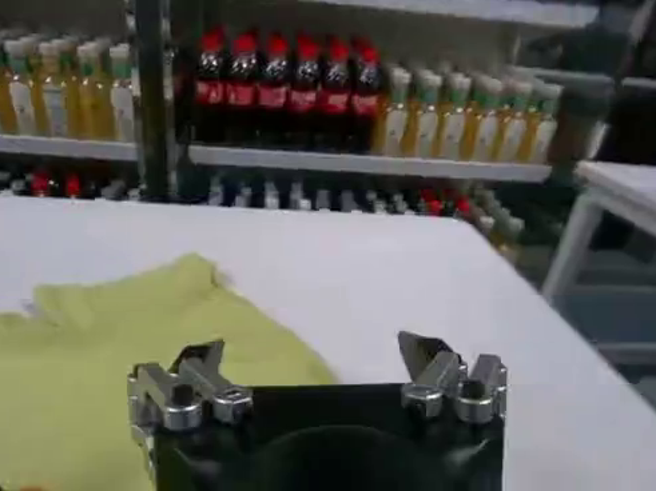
depth to the spot at pixel [243, 228] - 514 mm
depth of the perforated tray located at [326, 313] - No perforated tray visible
can see the shirt - True
